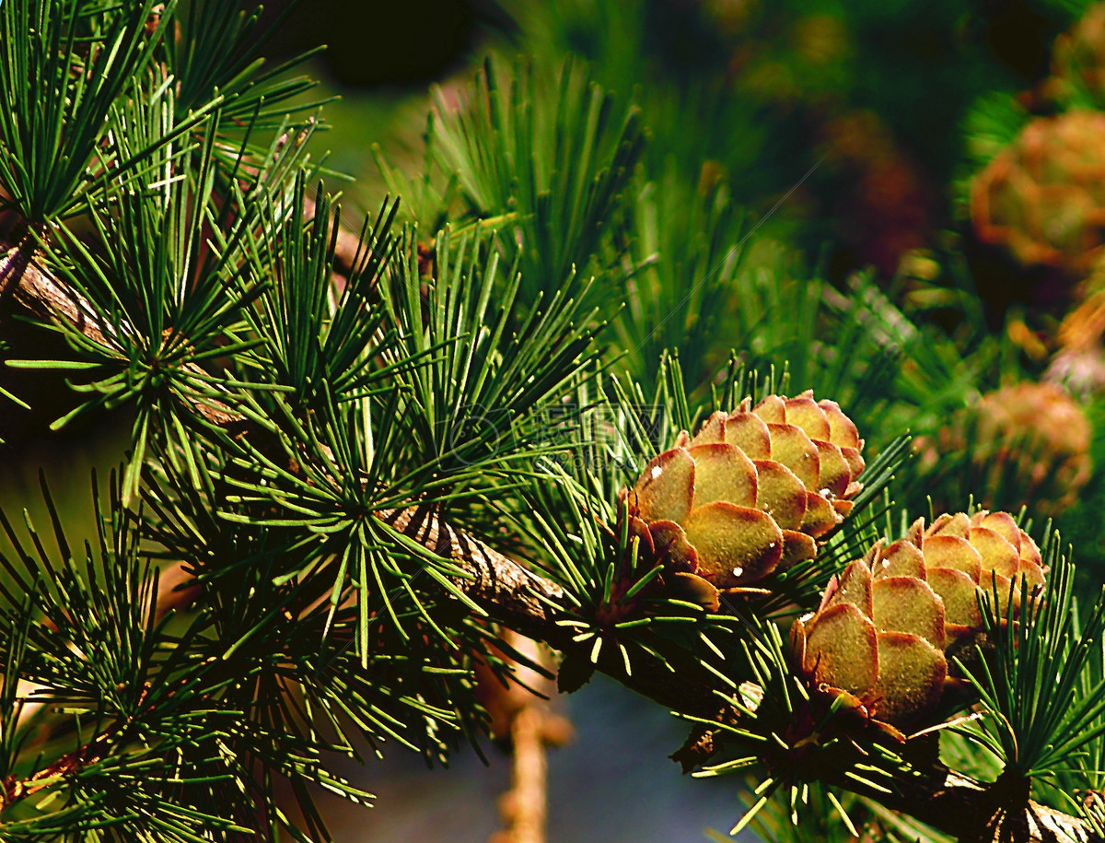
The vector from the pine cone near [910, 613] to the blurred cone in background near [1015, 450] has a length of 8 centimetres.
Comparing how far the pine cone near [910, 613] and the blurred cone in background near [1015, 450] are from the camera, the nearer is the pine cone.
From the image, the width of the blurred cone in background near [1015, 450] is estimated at 2 centimetres.
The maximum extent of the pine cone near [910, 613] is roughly 3 centimetres.
